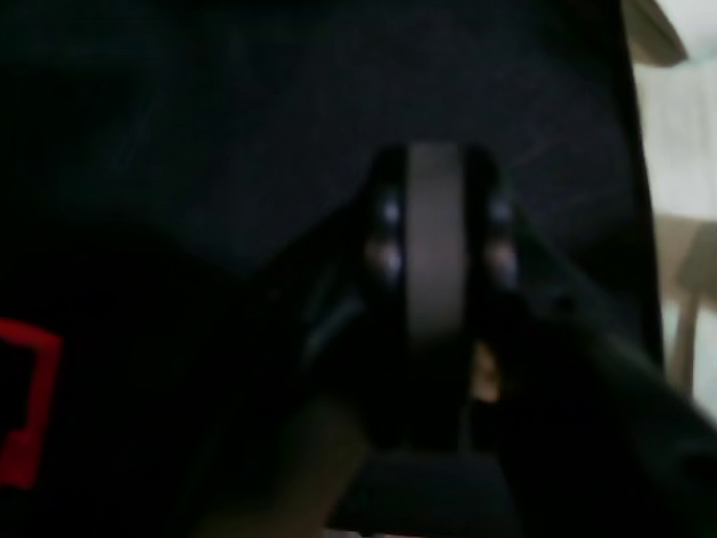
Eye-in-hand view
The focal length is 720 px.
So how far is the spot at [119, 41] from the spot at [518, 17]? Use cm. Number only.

12.4

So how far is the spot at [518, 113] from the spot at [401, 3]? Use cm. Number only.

4.6

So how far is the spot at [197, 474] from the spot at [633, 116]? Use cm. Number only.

15.6

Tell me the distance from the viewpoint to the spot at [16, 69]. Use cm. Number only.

23.9

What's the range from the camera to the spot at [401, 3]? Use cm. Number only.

20.2

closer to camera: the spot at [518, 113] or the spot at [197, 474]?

spot at [197, 474]

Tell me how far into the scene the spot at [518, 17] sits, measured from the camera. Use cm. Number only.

19.0

